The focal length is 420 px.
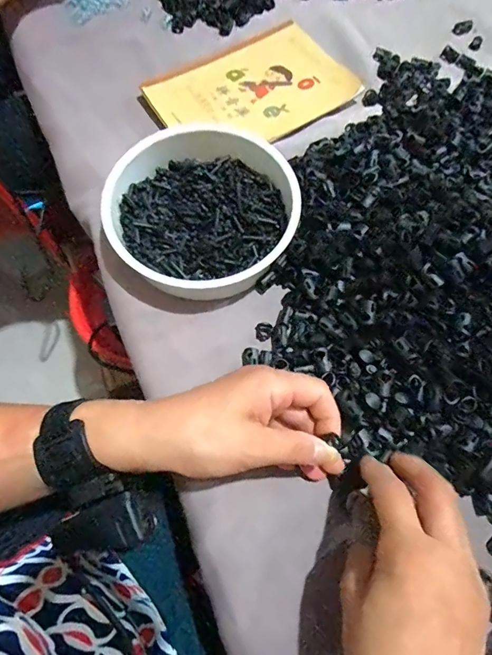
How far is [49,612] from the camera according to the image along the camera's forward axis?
27.7 cm

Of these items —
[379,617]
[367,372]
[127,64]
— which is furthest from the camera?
[127,64]

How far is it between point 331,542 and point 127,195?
32.9 cm

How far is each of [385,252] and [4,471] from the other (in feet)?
1.007

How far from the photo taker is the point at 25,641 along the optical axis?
20.6 centimetres

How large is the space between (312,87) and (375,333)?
30.8cm

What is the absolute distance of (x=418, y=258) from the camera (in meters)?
0.321

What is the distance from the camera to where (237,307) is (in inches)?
14.25

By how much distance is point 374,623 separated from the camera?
0.212 m

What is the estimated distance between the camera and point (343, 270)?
0.344 metres

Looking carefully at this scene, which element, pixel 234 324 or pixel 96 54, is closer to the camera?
pixel 234 324

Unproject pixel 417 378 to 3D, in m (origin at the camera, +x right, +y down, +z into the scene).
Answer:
(0.126, 0.038, 0.306)

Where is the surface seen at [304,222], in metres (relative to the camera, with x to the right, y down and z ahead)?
(0.050, -0.089, 0.356)

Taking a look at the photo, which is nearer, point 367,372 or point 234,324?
point 367,372

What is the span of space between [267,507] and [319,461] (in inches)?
2.54

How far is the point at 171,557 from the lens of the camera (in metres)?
0.383

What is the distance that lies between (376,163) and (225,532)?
0.334 m

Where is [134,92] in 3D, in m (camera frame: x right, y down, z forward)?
(-0.125, -0.264, 0.470)

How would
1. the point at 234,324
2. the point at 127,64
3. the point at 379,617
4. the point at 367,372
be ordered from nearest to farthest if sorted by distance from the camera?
the point at 379,617 < the point at 367,372 < the point at 234,324 < the point at 127,64

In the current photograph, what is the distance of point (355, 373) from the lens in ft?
1.060

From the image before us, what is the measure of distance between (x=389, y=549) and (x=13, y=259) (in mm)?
951

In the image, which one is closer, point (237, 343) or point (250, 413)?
point (250, 413)

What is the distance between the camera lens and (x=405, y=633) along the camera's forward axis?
20.4 cm
